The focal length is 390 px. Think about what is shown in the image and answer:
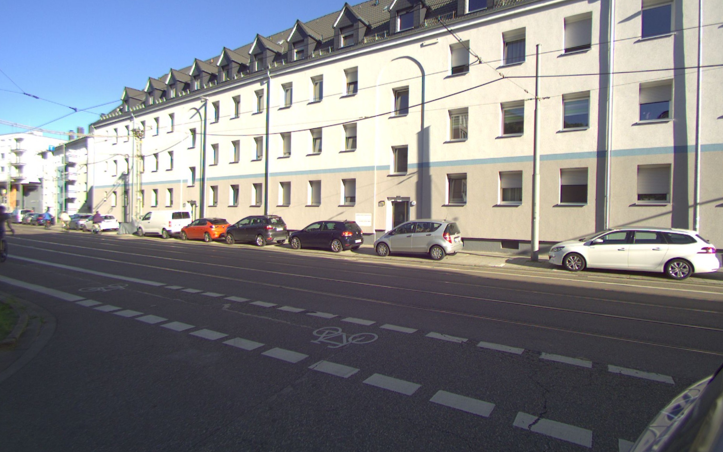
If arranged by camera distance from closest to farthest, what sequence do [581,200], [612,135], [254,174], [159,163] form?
1. [612,135]
2. [581,200]
3. [254,174]
4. [159,163]

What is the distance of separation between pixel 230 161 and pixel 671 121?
2516 cm

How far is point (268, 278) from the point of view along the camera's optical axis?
9650 mm

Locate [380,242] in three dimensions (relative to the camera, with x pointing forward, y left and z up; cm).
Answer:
(1727, -85, -71)

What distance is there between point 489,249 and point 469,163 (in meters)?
4.02

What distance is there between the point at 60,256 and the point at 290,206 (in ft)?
41.9

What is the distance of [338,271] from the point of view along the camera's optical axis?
10887 millimetres

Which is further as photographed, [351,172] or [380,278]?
[351,172]

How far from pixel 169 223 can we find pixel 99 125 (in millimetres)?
23446

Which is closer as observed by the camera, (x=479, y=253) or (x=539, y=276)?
(x=539, y=276)

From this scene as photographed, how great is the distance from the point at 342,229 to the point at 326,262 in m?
5.59

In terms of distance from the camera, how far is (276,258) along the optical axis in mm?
14129

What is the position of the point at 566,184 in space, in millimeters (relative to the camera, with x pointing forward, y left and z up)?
(20450, -10792, 2116)

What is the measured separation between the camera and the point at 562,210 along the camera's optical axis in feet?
53.7

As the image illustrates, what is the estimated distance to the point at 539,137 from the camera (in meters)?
15.0

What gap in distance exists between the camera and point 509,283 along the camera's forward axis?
9.34 metres

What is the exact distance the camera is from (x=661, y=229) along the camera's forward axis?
1182 centimetres

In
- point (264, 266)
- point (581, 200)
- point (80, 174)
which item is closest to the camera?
point (264, 266)

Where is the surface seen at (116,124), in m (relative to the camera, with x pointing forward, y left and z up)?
(39.09, 24.76, 9.86)

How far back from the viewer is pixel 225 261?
12.8 m

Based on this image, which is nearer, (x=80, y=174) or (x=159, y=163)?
(x=159, y=163)

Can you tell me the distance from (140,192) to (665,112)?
39153mm

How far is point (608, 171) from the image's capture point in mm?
15468
